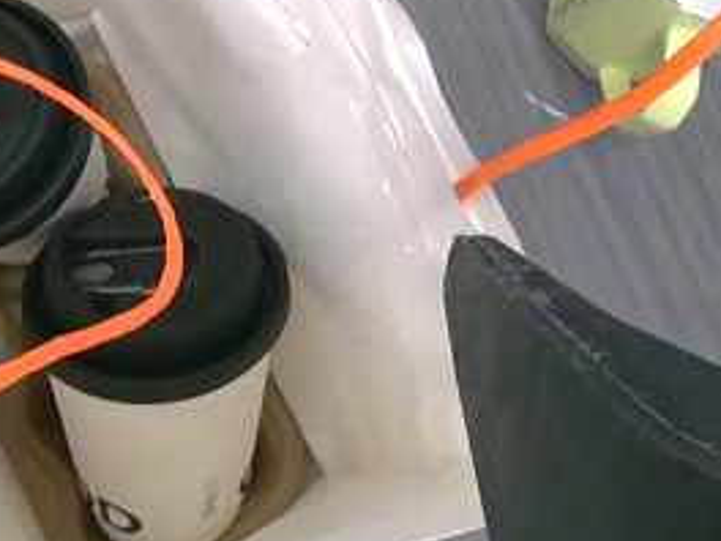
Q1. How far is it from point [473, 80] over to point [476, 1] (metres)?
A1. 0.041 m.

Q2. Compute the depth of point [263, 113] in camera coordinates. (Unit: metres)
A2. 0.308 m.

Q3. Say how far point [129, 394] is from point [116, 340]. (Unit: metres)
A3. 0.017 m.

